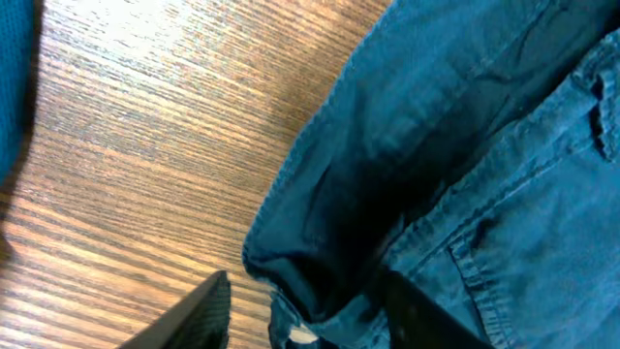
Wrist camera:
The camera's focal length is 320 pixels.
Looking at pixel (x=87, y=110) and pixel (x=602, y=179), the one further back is pixel (x=602, y=179).
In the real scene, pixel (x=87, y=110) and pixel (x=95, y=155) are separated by 1.5cm, point to point.
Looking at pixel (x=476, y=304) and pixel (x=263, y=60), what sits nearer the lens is pixel (x=263, y=60).
